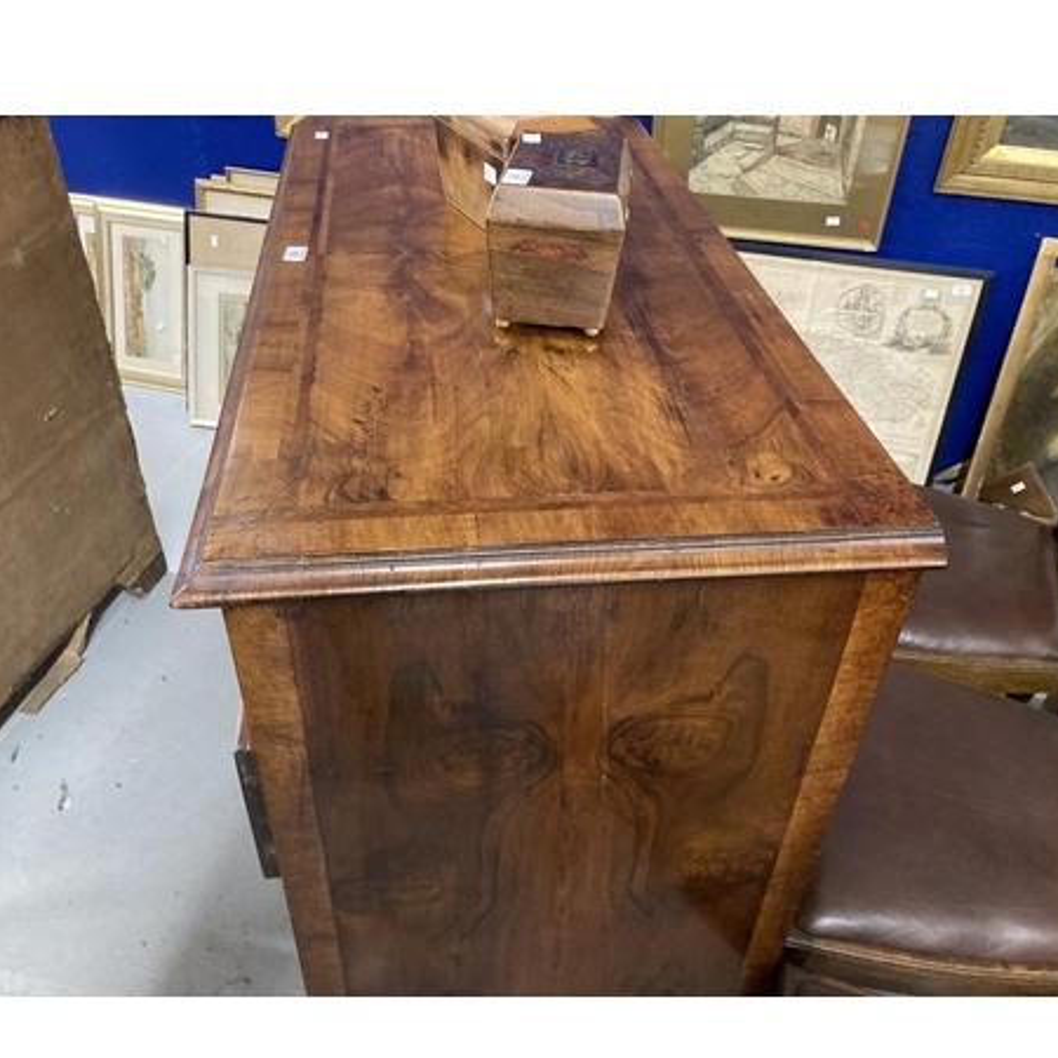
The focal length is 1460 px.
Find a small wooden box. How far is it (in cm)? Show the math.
Pixel: (558, 229)
Edge pixels: (539, 323), (579, 132)
Size in the image = √((579 − 539)² + (323 − 132)²) = 195 px
Physical size ≈ 18.4 cm
Distance = focal length × physical size ÷ size in the image = 1460 × 18.4 ÷ 195 = 137.8 cm
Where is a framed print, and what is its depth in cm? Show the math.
Pixel: (791, 172)
Edge pixels: (666, 156), (892, 186)
Size in the image = √((892 − 666)² + (186 − 156)²) = 228 px
Physical size ≈ 41.3 cm
Distance = focal length × physical size ÷ size in the image = 1460 × 41.3 ÷ 228 = 264.5 cm
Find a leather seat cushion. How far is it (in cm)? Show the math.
Pixel: (988, 588)
Edge pixels: (960, 497), (1012, 657)
Size in the image = √((1012 − 960)² + (657 − 497)²) = 168 px
Physical size ≈ 22.3 cm
Distance = focal length × physical size ÷ size in the image = 1460 × 22.3 ÷ 168 = 193.8 cm
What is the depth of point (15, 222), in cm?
209.6
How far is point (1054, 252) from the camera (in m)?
2.57
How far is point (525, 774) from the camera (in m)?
1.33
